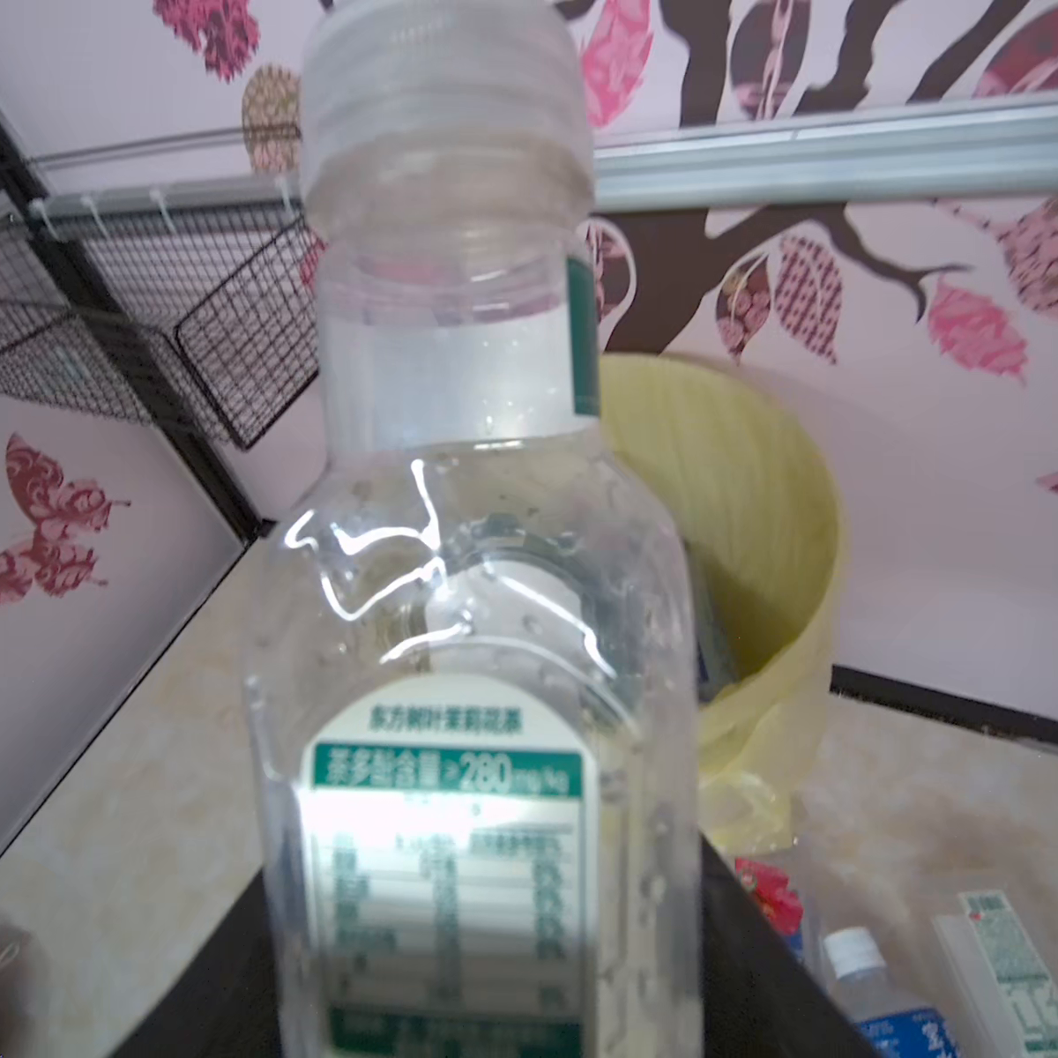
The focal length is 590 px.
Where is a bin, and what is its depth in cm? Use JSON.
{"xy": [718, 450], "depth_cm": 40.1}
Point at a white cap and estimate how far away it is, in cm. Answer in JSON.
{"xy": [853, 953], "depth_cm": 37.2}
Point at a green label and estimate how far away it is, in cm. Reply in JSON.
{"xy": [583, 284], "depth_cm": 7.5}
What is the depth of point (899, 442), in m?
0.41
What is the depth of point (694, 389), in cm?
39.0
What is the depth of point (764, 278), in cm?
37.2
